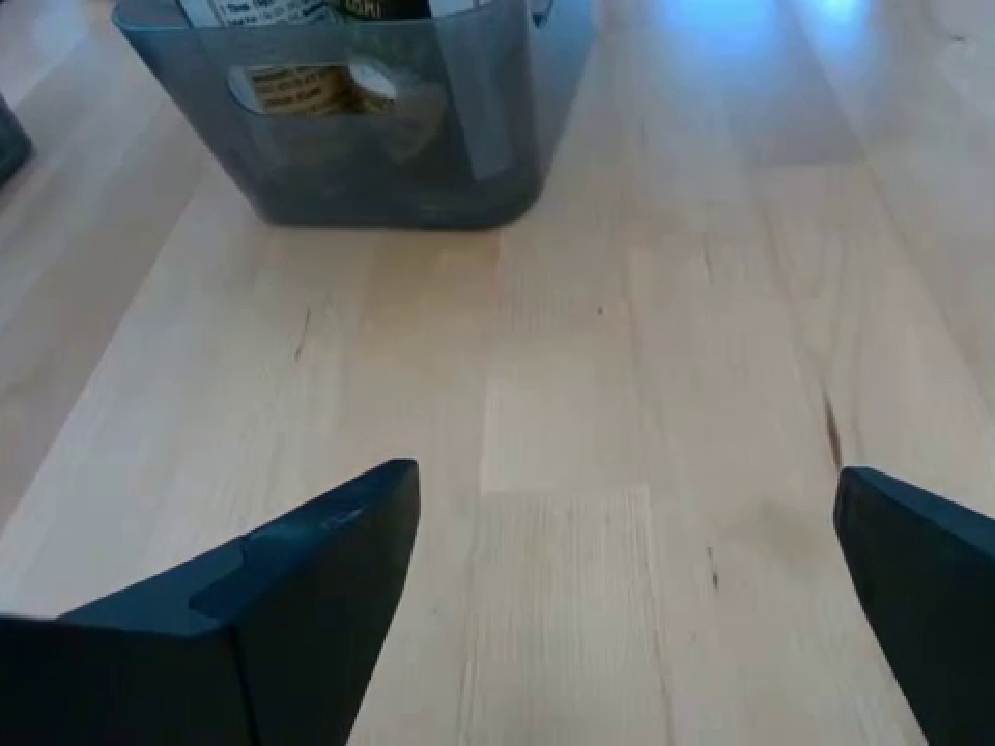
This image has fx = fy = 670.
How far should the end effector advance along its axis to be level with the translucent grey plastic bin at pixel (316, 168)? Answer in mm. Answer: 154 millimetres.
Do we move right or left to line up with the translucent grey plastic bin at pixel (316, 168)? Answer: Left.
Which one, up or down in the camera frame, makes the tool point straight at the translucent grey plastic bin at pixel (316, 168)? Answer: Up.
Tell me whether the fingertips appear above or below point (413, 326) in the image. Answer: Below.
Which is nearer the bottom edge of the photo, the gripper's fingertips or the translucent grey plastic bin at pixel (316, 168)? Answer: The gripper's fingertips.
